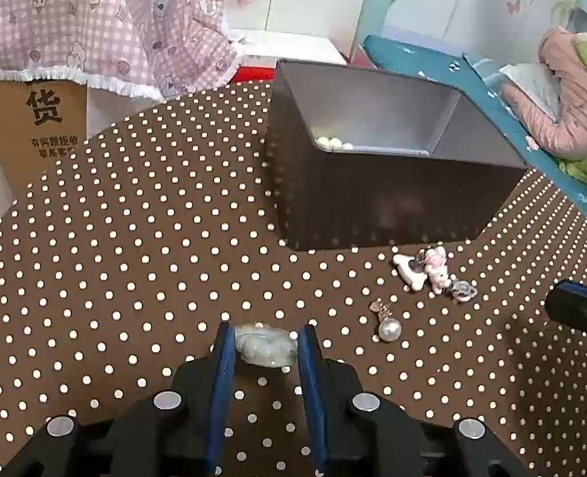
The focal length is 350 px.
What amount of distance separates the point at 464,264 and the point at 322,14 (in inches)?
54.43

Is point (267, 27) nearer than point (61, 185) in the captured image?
No

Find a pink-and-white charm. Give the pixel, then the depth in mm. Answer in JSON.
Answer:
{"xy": [432, 270], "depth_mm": 187}

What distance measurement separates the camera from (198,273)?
0.560 ft

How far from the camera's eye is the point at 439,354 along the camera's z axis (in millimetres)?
166

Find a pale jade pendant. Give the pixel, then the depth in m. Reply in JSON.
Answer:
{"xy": [266, 346], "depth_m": 0.122}

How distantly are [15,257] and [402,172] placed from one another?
20.9 centimetres

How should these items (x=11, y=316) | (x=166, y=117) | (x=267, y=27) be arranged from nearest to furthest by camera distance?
(x=11, y=316) < (x=166, y=117) < (x=267, y=27)

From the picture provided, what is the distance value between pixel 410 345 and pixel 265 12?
4.655 feet

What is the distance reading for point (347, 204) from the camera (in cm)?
16.8

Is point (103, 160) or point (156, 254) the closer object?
point (156, 254)

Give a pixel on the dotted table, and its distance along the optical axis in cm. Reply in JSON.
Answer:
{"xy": [105, 267], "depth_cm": 16.1}

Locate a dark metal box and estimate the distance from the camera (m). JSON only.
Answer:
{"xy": [381, 175], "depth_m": 0.156}

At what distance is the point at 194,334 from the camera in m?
0.150

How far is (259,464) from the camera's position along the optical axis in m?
0.119

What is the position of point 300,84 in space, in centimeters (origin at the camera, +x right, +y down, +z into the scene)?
(0.6, -9.6, 20.6)

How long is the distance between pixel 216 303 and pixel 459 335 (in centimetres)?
13.1

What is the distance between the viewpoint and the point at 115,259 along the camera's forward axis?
16.5 cm

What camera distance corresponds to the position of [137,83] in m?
0.598

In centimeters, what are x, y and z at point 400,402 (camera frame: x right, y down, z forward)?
(5.1, 7.5, 14.6)

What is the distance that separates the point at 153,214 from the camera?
0.617ft

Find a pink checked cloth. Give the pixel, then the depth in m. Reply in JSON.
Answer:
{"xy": [76, 20], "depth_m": 0.516}
